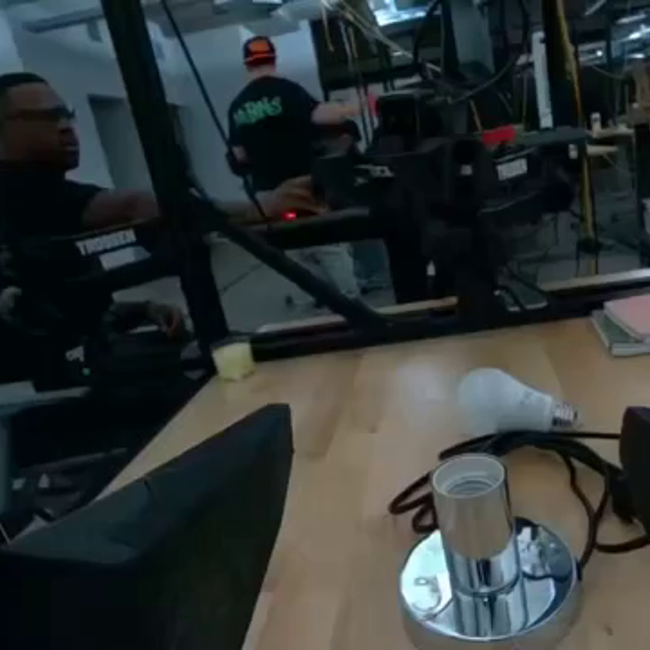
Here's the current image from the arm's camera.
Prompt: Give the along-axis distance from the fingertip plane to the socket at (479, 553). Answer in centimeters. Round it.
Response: 13

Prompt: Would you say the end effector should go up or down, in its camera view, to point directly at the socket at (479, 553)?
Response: down

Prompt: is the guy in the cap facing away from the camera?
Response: Yes, his back is to the camera.

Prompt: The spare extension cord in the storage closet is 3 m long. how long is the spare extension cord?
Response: The spare extension cord is 3 m long.

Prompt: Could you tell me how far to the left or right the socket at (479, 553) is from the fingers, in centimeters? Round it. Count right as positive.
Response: +3

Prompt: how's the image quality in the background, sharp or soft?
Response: The background is dim and a bit soft, with little detail in the dark areas.

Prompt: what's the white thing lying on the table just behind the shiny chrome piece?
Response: a light bulb

